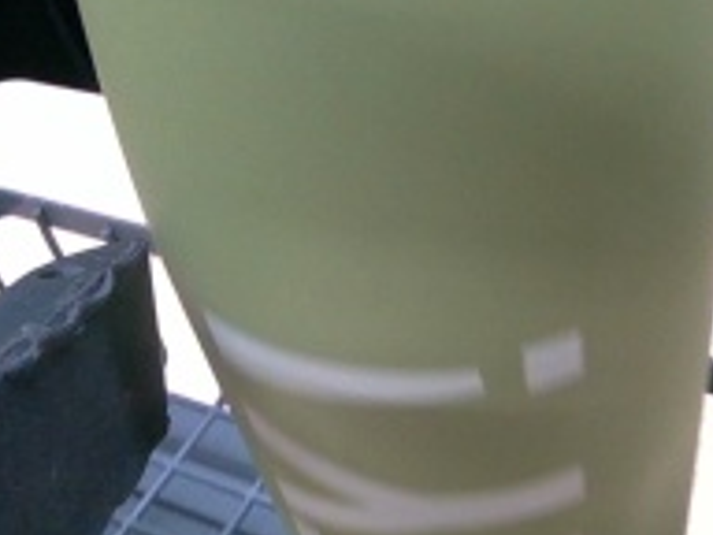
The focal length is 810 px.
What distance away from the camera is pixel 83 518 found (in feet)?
0.27

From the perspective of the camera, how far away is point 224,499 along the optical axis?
253mm

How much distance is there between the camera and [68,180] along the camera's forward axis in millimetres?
460

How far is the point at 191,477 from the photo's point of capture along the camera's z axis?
0.26 metres

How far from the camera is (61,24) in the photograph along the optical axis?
131.3 cm

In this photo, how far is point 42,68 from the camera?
1.32m

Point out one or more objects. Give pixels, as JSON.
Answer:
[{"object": "bottle", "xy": [432, 146]}]

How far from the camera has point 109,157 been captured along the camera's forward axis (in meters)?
0.47

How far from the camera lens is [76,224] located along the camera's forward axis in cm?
24.8
